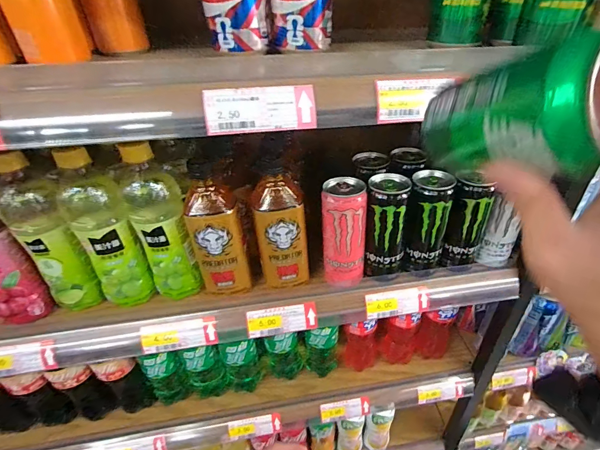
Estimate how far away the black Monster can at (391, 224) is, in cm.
46.7
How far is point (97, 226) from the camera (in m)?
0.390
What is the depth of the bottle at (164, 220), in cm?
42.9
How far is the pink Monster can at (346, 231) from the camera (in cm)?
46.1
